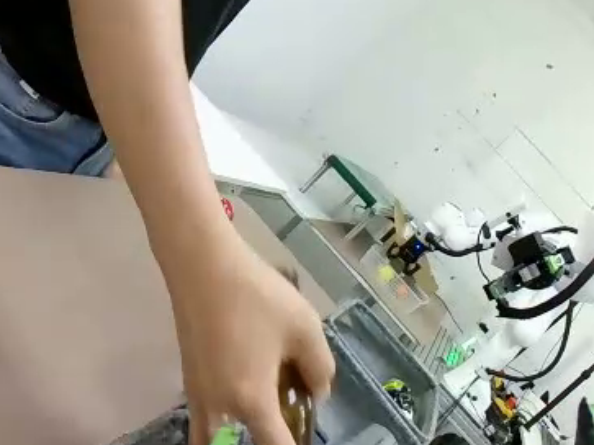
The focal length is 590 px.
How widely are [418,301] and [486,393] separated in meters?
0.423

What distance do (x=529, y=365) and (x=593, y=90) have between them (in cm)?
181.4

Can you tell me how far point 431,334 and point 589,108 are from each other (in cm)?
177.0

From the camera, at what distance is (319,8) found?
2863 mm

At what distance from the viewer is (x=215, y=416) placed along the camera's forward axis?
336mm

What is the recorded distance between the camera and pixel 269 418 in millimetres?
333

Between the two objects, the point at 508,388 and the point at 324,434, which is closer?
the point at 324,434

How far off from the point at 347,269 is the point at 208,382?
65.44 inches

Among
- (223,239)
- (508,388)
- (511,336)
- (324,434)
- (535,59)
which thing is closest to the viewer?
(223,239)

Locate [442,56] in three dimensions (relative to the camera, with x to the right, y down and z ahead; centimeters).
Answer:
(82.5, -96.1, 325.1)

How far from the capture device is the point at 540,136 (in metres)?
3.088

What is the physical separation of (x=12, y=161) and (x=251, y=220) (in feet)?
1.872

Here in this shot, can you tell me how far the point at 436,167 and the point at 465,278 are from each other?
0.767 metres

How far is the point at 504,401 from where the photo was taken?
227.8cm

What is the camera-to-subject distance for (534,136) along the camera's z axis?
10.169 feet

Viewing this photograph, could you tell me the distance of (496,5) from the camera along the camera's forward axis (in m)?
3.151

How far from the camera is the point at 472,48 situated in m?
3.200

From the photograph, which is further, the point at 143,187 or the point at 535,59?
the point at 535,59

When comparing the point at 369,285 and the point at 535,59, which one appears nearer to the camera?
the point at 369,285

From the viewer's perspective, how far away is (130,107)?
1.232 ft

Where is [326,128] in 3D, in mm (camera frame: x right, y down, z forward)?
(170, -552, 3448)

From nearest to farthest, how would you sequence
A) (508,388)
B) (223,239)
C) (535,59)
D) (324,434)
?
(223,239) < (324,434) < (508,388) < (535,59)

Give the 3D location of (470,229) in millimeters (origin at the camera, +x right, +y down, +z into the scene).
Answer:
(585, 20, 1949)
